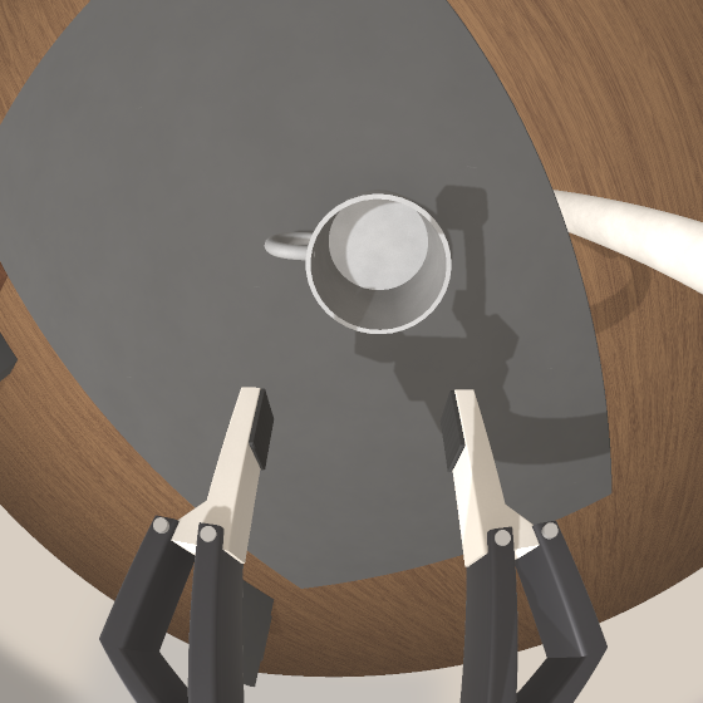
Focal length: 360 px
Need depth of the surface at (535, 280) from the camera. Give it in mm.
~287 mm.
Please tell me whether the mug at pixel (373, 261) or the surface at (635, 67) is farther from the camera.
The surface at (635, 67).
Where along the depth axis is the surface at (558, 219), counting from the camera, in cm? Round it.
~26 cm.
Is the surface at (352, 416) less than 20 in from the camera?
Yes.
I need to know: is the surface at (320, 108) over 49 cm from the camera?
No.
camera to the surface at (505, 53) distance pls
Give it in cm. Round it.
~60 cm.
